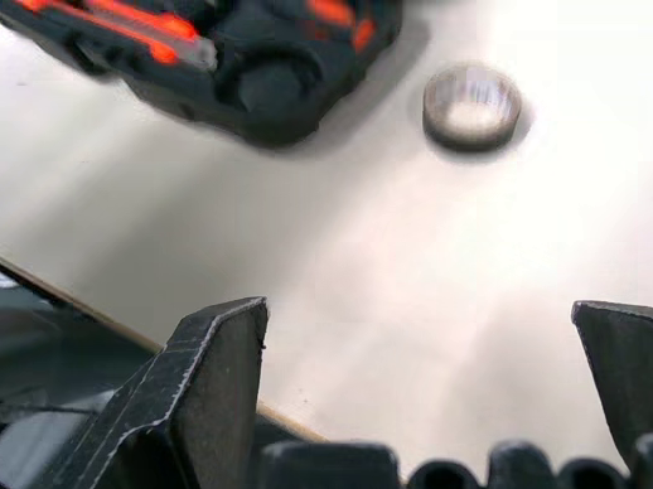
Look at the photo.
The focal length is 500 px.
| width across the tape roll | 1.9 inches. |
